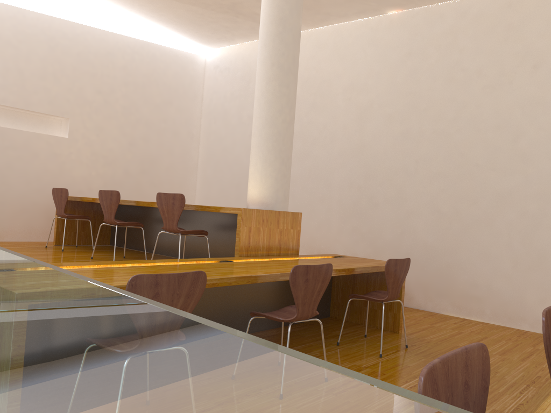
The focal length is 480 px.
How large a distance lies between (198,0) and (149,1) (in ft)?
2.22

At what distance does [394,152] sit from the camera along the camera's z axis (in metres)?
5.67

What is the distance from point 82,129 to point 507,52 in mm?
5273

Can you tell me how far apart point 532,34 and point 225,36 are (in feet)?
14.0

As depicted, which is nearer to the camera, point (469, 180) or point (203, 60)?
point (469, 180)

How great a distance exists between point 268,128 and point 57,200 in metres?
2.59

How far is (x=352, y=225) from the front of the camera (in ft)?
19.6

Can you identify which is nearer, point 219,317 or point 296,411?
point 296,411

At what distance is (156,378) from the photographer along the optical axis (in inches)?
35.4

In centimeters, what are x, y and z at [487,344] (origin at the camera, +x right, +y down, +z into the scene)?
(176, 115, 395)

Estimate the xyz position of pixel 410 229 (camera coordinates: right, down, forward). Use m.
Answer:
(1.55, 0.26, 5.48)

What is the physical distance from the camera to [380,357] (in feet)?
11.0

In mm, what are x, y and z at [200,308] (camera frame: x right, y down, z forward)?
(-529, 722, 3362)

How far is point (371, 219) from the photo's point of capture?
5821mm

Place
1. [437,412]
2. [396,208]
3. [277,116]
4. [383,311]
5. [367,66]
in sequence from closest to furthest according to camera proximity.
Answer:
1. [437,412]
2. [383,311]
3. [277,116]
4. [396,208]
5. [367,66]

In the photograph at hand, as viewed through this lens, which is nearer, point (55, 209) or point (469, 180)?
point (469, 180)

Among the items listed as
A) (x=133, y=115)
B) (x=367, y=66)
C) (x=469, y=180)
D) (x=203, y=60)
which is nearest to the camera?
(x=469, y=180)

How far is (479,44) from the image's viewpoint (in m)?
5.09

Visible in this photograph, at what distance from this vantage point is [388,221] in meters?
5.67

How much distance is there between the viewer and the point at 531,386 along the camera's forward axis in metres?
2.98

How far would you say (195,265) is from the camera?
2948mm

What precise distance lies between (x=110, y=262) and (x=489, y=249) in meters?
3.81

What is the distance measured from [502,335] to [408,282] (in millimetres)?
1284
